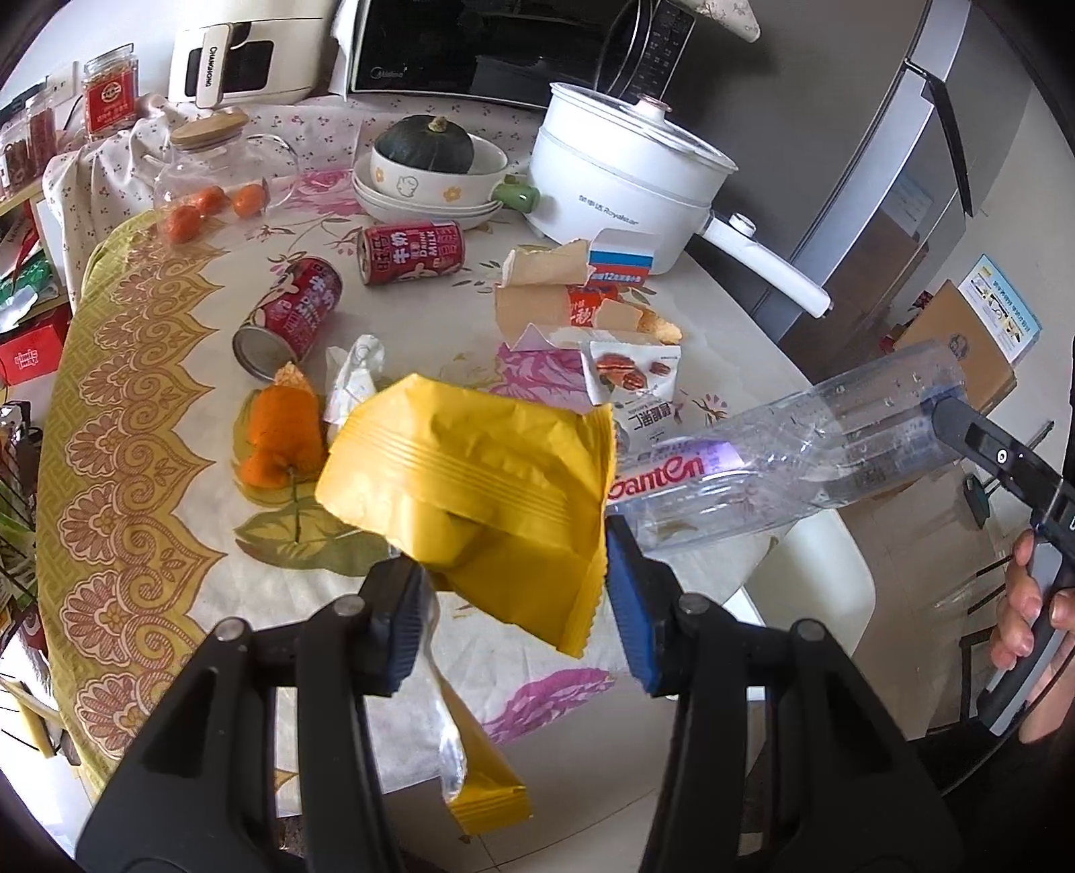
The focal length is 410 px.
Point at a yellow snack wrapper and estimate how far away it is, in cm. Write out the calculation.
Position in the image: (471, 497)
Endpoints: (450, 591), (485, 393)
Span in pixels = √((485 − 450)² + (591 − 393)²) = 201 px
Physical span ≈ 5.2 cm
Depth = focal length × physical span ÷ span in pixels = 410 × 5.2 ÷ 201 = 10.6 cm
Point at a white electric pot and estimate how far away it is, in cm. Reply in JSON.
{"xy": [625, 182], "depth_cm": 34.7}
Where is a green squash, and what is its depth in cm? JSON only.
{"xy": [428, 146], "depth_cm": 32.7}
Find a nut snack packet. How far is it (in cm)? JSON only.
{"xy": [635, 377], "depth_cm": 29.0}
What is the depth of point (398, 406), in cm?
9.9
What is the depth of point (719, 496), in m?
0.16
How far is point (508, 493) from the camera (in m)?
0.10
